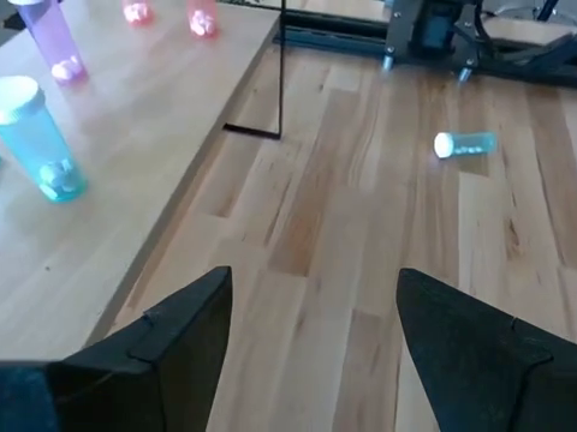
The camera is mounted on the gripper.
For the jaws to reach the white cap @ x=9, y=100, they need to travel 13 centimeters to the left, 5 centimeters up and 8 centimeters forward.
For the jaws to reach the pink bottle @ x=40, y=18, they need to travel 17 centimeters to the left, 9 centimeters up and 17 centimeters forward.
